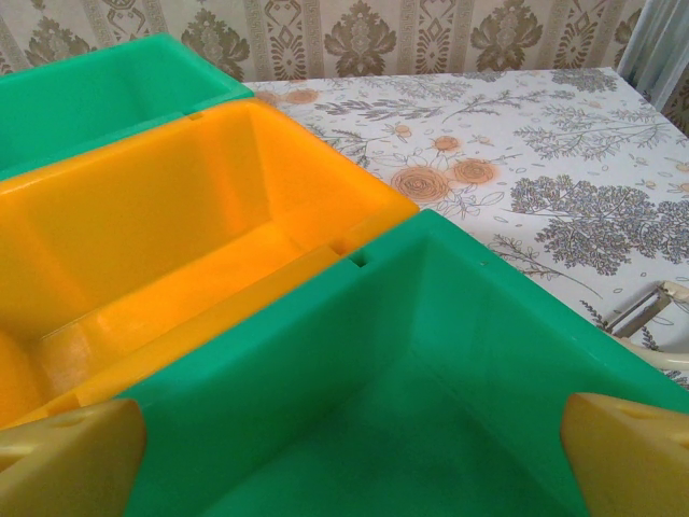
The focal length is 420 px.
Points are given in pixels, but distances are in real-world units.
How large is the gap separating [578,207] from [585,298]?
7.6 centimetres

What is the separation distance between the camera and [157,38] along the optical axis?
0.886 ft

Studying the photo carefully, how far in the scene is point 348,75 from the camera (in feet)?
1.40

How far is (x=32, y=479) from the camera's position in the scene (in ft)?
0.21

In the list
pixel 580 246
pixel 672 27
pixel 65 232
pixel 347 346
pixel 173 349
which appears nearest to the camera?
pixel 173 349

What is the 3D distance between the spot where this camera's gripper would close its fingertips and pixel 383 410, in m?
0.09

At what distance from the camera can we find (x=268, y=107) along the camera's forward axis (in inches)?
8.08

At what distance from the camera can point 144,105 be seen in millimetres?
287

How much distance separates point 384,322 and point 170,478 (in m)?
0.09

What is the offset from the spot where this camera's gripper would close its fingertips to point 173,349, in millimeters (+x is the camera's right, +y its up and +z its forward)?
(-49, 10, 22)

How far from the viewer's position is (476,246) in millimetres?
137

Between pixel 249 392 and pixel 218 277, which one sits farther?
pixel 218 277

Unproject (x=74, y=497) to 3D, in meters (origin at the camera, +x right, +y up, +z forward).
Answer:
(-0.047, -0.041, 0.072)

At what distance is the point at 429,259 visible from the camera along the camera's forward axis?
147mm

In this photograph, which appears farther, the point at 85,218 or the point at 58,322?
the point at 58,322

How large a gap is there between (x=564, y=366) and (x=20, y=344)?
234mm

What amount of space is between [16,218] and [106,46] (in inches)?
11.91

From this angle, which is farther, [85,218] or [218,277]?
[218,277]

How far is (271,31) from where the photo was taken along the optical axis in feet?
1.28

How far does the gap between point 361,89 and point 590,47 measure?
23.8 cm

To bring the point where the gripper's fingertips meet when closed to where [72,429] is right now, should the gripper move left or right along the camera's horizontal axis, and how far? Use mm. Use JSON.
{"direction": "left", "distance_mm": 51}

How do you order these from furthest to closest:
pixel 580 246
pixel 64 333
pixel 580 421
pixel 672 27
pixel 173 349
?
pixel 672 27
pixel 580 246
pixel 64 333
pixel 173 349
pixel 580 421

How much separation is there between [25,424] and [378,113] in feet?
1.08

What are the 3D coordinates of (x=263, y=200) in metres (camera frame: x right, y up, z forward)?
(-0.049, 0.033, 0.246)

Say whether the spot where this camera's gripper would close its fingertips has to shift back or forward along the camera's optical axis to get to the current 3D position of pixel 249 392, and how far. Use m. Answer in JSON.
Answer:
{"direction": "forward", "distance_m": 0.033}

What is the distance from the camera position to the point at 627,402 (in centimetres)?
8.4

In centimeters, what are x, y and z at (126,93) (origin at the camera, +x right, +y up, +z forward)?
(-14.8, 11.0, 27.8)
